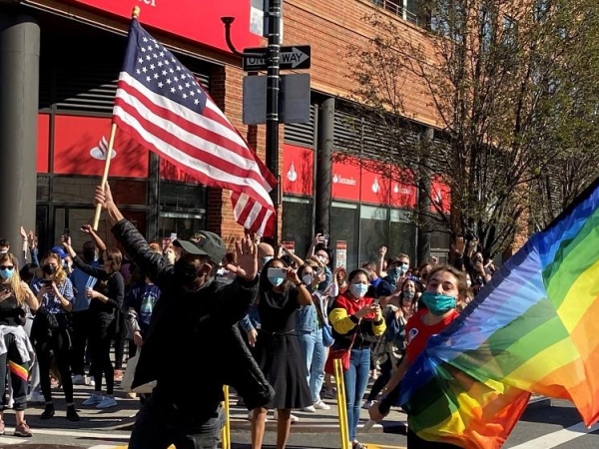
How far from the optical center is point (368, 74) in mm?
19563

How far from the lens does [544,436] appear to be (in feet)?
36.3

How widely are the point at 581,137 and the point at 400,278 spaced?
18.3 ft

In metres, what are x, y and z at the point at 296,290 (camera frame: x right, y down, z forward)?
(-0.03, 0.57, 8.96)

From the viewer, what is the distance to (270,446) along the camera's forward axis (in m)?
10.1

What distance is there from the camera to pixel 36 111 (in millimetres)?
16153

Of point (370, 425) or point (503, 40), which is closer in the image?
point (370, 425)

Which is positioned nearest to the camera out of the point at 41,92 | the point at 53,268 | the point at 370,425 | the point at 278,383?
the point at 370,425

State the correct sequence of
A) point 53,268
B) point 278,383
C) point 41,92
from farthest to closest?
point 41,92
point 53,268
point 278,383

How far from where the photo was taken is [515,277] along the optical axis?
5247mm

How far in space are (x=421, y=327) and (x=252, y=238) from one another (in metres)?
1.46

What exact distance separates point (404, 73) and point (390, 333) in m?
10.8

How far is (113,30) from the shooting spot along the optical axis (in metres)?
16.9

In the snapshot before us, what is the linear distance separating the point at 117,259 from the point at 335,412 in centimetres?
336

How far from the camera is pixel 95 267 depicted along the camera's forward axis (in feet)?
42.0

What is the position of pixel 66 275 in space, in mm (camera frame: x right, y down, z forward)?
(-2760, 609, 12194)

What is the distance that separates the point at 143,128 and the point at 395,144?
39.4 feet

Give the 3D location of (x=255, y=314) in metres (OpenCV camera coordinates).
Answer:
(-0.51, 1.05, 12.00)

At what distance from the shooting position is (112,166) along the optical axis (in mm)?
18512

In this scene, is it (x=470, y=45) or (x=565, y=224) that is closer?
(x=565, y=224)

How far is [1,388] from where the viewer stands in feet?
32.9

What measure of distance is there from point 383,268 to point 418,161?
86.1 inches
